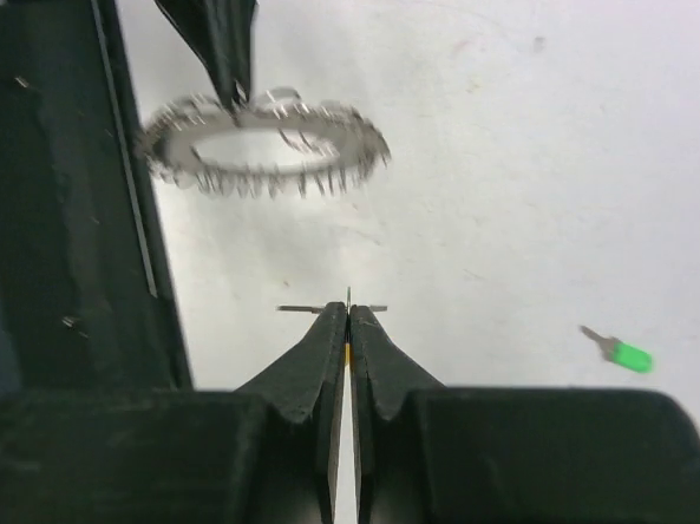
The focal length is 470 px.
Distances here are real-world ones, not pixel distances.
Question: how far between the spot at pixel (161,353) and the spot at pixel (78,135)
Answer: 23.1 cm

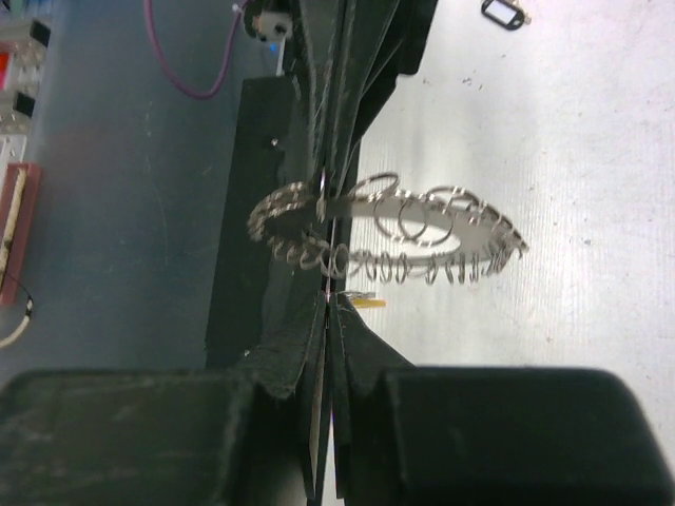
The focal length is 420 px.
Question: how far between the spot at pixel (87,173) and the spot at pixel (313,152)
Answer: 54.5 cm

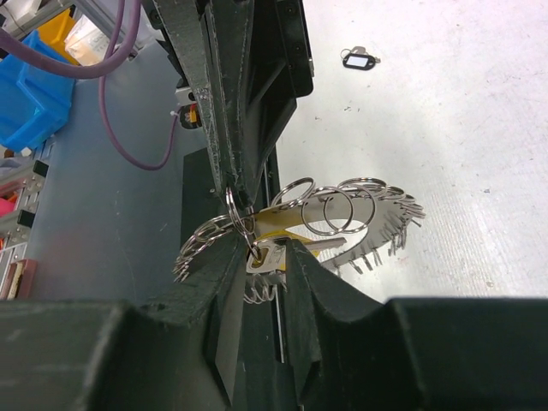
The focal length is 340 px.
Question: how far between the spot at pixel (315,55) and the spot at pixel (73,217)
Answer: 50.9 cm

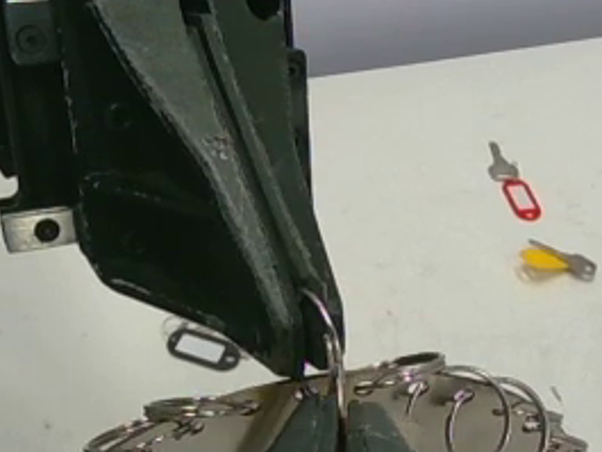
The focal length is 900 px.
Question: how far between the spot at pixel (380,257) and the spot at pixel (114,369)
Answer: 20.6 cm

